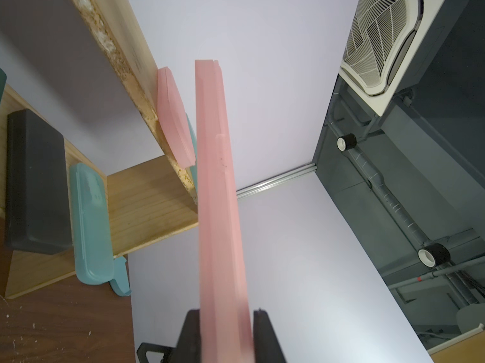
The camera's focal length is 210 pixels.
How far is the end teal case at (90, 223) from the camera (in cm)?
37.6
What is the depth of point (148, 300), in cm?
83.9
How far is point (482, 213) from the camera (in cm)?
144.7
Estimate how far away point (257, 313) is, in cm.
9.0
